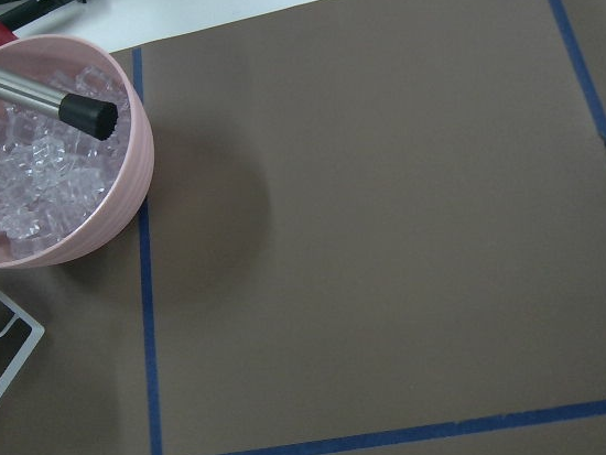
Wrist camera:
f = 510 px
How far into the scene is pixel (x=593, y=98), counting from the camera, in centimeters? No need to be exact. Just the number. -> 41
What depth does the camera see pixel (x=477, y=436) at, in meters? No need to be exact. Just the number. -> 0.37
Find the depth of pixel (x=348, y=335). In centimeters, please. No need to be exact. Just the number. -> 40
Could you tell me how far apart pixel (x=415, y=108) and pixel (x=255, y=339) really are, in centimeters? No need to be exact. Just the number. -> 24
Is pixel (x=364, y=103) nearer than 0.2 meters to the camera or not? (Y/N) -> N
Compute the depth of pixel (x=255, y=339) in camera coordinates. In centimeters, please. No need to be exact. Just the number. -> 42
